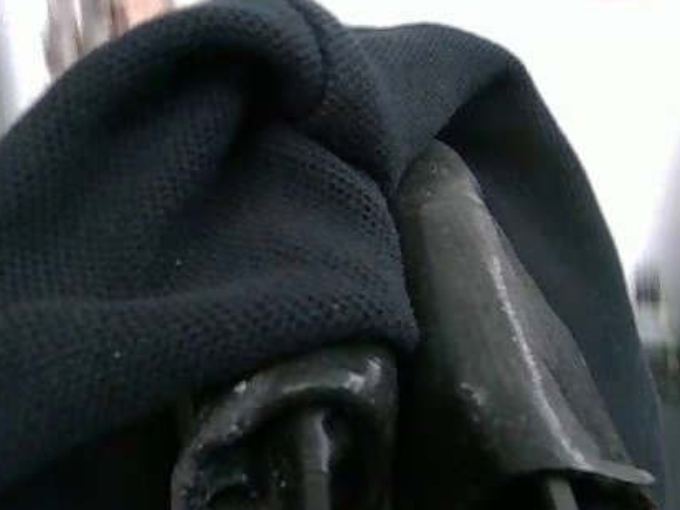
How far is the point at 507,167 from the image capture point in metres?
0.10

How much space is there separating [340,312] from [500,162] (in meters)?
0.06

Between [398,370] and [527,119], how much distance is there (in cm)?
5.6

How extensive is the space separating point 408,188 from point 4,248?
0.135 feet

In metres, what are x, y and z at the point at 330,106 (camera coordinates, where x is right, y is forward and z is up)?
(-0.001, 0.064, 0.014)

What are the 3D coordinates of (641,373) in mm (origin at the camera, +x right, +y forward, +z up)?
(49, 117, -20)

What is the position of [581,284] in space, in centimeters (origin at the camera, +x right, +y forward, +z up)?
(3.8, 11.1, -0.5)

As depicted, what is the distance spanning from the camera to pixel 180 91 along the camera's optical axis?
0.196 feet

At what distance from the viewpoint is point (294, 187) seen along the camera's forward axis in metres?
0.06

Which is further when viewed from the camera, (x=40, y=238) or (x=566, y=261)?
(x=566, y=261)

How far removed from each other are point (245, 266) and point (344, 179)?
1.3cm

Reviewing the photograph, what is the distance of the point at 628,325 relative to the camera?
0.380 ft

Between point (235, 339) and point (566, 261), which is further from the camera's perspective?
point (566, 261)

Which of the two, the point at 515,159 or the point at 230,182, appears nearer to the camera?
the point at 230,182

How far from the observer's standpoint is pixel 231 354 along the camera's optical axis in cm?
5.6

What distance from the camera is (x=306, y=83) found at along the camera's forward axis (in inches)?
2.44

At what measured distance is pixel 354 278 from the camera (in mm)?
59

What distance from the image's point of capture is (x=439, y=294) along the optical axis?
63 millimetres

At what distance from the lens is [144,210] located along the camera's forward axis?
0.194 feet

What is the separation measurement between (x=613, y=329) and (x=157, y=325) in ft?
0.27
